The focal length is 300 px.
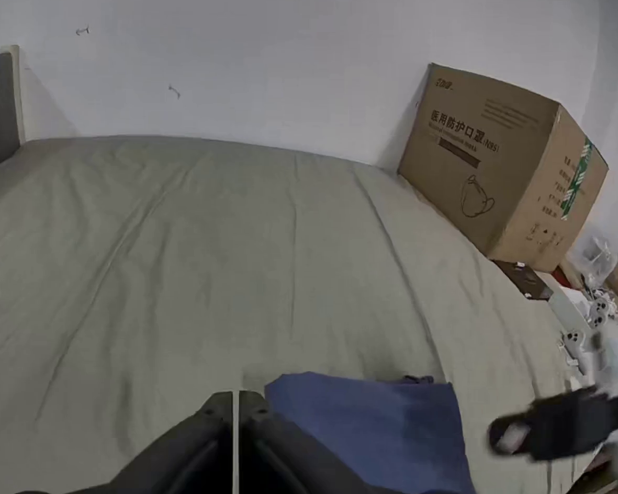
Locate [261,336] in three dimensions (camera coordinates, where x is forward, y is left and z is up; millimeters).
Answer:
(340, 54, -107)

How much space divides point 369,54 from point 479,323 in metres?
0.944

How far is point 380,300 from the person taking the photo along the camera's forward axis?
1.533 ft

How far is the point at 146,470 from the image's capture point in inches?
1.92

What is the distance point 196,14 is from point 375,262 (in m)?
0.903

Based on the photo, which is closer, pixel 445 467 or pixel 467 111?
pixel 445 467

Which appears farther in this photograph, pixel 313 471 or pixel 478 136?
pixel 478 136

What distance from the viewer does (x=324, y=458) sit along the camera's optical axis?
0.212 feet

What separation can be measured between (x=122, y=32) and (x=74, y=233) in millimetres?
760

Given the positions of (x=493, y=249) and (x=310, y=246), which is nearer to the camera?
(x=310, y=246)

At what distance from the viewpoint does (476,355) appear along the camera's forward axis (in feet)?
1.420

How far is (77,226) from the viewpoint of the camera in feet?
1.303

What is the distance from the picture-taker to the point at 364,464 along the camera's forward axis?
0.233 metres

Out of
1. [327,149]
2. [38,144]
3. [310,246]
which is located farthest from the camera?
[327,149]

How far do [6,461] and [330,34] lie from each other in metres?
1.251

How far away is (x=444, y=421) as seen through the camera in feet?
0.951

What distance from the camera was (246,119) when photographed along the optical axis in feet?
3.202

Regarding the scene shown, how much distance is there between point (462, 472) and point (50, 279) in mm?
564

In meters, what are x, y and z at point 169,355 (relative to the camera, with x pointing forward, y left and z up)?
(0.276, 0.144, -0.116)

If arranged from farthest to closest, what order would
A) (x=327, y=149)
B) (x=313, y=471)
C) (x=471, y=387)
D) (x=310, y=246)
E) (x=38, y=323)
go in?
(x=327, y=149) → (x=310, y=246) → (x=471, y=387) → (x=38, y=323) → (x=313, y=471)

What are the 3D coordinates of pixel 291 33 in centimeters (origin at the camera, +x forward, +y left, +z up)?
(84.4, 1.6, 71.3)

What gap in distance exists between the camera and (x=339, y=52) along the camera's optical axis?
3.032 ft

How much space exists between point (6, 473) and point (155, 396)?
17.2cm
